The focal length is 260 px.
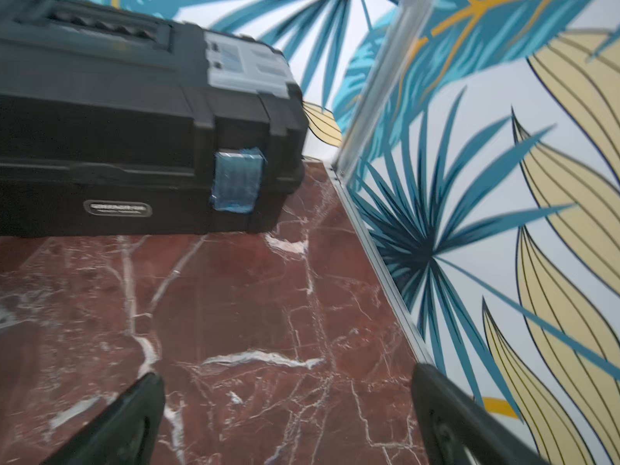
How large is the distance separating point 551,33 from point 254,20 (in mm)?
337

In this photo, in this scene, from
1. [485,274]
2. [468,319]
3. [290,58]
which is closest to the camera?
[485,274]

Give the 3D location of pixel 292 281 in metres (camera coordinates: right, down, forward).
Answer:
(-0.025, 0.060, 0.352)

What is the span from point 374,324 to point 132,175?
32.5cm

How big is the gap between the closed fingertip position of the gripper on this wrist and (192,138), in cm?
21.7

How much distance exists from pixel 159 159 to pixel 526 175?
372mm

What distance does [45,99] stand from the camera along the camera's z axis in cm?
17.7

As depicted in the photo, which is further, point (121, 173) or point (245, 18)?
point (245, 18)

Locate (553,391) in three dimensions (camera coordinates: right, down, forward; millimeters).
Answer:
(238, 146, 284)

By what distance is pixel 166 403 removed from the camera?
230 mm

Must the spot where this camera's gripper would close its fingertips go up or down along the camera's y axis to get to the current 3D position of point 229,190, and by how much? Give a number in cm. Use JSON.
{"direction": "up", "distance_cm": 9.2}

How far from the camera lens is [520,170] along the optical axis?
0.977ft

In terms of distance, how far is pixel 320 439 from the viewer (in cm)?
25.8

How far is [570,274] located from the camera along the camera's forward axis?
266 mm

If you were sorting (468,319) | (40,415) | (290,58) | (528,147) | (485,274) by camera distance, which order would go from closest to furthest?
1. (40,415)
2. (528,147)
3. (485,274)
4. (468,319)
5. (290,58)

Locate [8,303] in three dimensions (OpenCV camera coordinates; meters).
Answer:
(-0.294, 0.064, 0.228)

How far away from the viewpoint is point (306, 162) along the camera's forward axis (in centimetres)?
52.4

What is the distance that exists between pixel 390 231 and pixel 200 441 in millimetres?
390

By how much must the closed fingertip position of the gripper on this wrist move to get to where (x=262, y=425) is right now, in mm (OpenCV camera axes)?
(-38, 121, 151)

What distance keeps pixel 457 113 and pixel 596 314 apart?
0.797 feet

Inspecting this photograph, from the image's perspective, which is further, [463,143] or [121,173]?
[463,143]

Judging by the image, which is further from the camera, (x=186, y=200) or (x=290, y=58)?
(x=290, y=58)

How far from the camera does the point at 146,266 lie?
0.295 meters

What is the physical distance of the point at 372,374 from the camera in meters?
0.314

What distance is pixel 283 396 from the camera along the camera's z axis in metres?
0.267

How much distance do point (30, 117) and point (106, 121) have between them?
0.167 ft

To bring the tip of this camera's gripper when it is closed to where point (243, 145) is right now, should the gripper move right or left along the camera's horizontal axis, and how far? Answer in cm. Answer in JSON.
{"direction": "left", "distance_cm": 5.9}
